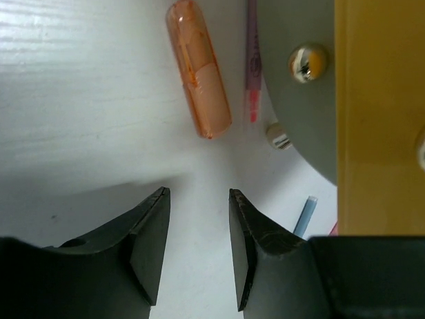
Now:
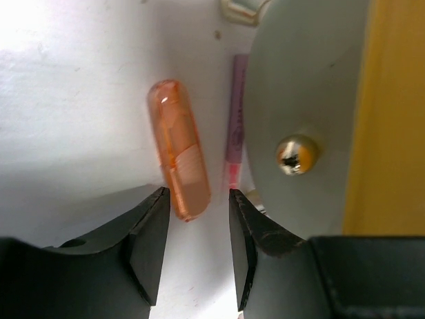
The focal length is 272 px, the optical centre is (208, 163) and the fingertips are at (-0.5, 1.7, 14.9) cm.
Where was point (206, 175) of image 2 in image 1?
[226, 96]
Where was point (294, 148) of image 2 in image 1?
[304, 54]
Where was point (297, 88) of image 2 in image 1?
out of view
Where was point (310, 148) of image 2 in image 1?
[320, 53]
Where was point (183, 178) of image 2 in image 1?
[203, 94]
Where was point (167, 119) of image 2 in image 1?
[183, 35]
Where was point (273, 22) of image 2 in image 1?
out of view
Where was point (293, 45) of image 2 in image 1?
out of view
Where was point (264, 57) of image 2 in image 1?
out of view
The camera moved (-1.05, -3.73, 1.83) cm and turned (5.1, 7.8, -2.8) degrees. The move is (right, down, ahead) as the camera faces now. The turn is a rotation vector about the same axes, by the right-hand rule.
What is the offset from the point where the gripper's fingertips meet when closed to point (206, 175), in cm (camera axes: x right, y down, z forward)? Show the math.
Same point in image 1: (226, 96)
Lens distortion: small
Without the rotation = (226, 96) rotated by (-5.1, -7.8, 2.8) degrees = (192, 121)
Parallax in y = 121 - 175 = -54 px
Pixels from centre = 121 - 163 = -42 px
Depth = (focal length * move down - pixels from centre * move ahead) / parallax = (272 * (-3.73) - (-42) * 1.83) / (-54) = (-1014.56 - (-76.86)) / (-54) = -937.7 / (-54) = 17.4 cm
Right of the camera = (x - centre x) * depth / focal length = (206 - 208) * 17.4 / 272 = -0.1 cm
Down from the camera = (y - centre y) * depth / focal length = (175 - 163) * 17.4 / 272 = 0.8 cm
From the fingertips = (right, down, depth) - fingertips = (-0.1, 0.8, 17.4) - (-0.5, 1.7, 14.9) = (0.4, -0.9, 2.5) cm
If I closed now, would that point be between the fingertips? no
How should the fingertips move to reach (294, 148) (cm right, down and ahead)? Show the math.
Same point in image 1: (304, 54)
Lens distortion: small
Without the rotation = (304, 54) rotated by (-5.1, -7.8, 2.8) degrees = (266, 88)
Parallax in y = 88 - 148 = -60 px
Pixels from centre = 88 - 163 = -75 px
Depth = (focal length * move down - pixels from centre * move ahead) / parallax = (272 * (-3.73) - (-75) * 1.83) / (-60) = (-1014.56 - (-137.25)) / (-60) = -877.31 / (-60) = 14.6 cm
Right of the camera = (x - centre x) * depth / focal length = (294 - 208) * 14.6 / 272 = 4.6 cm
Down from the camera = (y - centre y) * depth / focal length = (148 - 163) * 14.6 / 272 = -0.8 cm
From the fingertips = (right, down, depth) - fingertips = (4.6, -0.8, 14.6) - (-0.5, 1.7, 14.9) = (5.1, -2.5, -0.3) cm
If I closed now, would that point be between the fingertips? no
